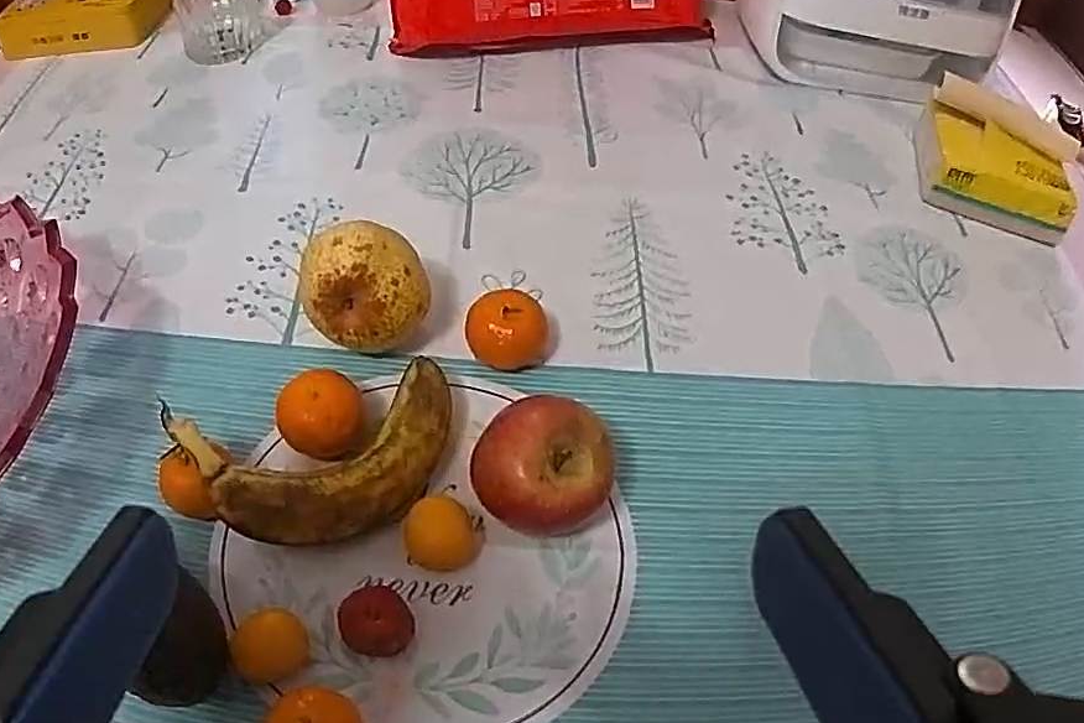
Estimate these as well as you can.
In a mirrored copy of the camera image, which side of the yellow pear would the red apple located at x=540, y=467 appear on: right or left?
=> left
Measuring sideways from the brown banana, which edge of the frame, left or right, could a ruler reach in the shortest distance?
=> left
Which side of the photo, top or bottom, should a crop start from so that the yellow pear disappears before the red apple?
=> top
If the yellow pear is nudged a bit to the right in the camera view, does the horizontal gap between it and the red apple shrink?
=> yes
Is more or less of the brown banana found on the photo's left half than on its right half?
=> more
